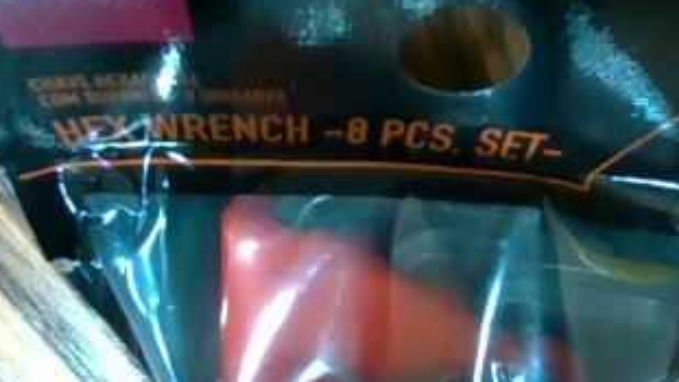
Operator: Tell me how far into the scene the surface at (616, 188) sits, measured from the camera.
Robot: approx. 63 millimetres
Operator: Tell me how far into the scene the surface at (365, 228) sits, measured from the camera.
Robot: approx. 62 millimetres
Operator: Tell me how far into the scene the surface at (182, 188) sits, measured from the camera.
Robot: approx. 64 millimetres
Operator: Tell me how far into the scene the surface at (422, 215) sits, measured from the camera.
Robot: approx. 62 millimetres
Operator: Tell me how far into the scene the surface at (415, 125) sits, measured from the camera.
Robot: approx. 60 millimetres
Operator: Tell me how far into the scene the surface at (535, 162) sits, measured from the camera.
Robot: approx. 62 millimetres
